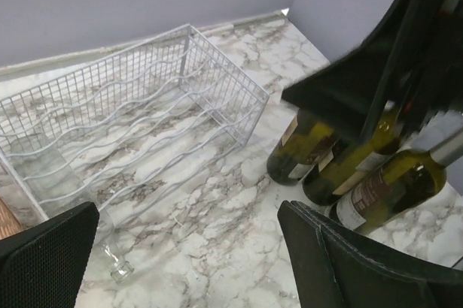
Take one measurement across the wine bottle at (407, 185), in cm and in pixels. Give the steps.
Physical span ~ 7.1 cm
Edges: (391, 158), (419, 203)
Span in the image = sqrt((419 - 391)**2 + (203 - 158)**2) = 53 px
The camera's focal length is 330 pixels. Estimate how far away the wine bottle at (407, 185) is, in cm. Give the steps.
Depth = focal length * physical span / span in the image = 330 * 7.1 / 53 = 44.2 cm
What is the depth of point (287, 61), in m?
0.81
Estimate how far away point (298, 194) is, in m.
0.61
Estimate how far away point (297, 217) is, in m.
0.13
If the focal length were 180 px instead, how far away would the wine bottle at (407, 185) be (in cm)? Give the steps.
Depth = focal length * physical span / span in the image = 180 * 7.1 / 53 = 24.1 cm
